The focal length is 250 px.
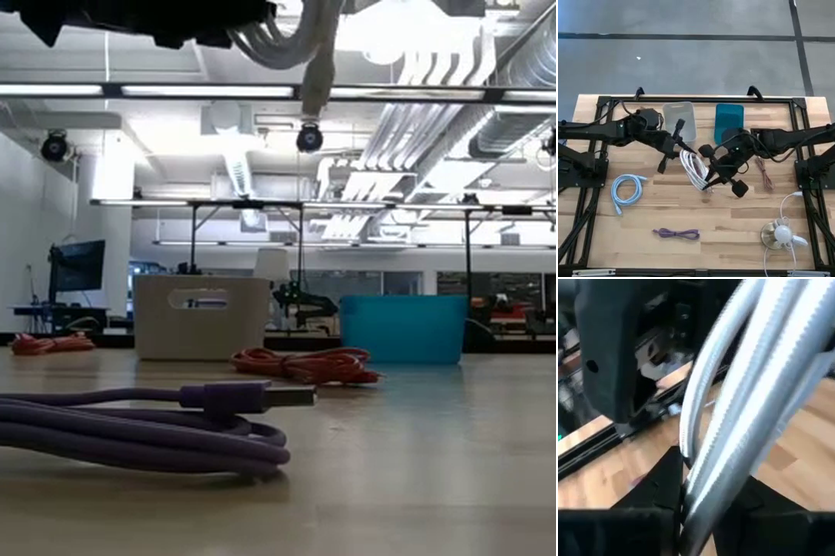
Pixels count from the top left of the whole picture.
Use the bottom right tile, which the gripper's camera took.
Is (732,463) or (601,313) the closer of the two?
(732,463)

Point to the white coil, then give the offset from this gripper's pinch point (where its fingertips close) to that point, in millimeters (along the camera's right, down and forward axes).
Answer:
(696, 499), offset (0, 2, -41)

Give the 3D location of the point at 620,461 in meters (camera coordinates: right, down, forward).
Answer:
(-0.174, 0.100, 0.556)

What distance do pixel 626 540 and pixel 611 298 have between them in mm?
81

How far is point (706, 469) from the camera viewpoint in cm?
6.8

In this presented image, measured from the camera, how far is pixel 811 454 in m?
0.412

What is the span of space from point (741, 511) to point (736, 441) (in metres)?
0.019

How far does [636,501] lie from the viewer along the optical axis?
0.198 ft

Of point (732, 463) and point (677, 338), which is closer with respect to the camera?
point (732, 463)

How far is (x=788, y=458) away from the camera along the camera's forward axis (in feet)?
1.375

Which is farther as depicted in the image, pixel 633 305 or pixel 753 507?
pixel 633 305

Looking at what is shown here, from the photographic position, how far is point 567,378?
1.549 m

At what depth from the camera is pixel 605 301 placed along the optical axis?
8.7 cm

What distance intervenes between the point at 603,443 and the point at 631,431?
3.12 inches

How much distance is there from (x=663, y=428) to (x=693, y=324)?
47.7cm

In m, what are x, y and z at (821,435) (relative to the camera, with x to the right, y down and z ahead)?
(0.207, 0.030, 0.433)

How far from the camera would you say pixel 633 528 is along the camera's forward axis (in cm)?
3.3

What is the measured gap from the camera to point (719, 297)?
0.408 ft
